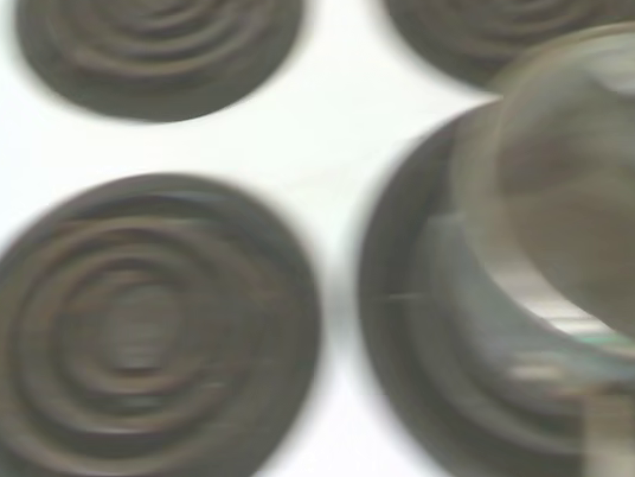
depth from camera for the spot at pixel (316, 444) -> 0.344 m
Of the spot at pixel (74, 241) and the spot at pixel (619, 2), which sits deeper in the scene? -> the spot at pixel (619, 2)
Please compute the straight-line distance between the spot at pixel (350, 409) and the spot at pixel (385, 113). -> 0.171 m
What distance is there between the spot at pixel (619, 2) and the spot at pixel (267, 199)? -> 0.253 m
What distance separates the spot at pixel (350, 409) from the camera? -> 0.351 m
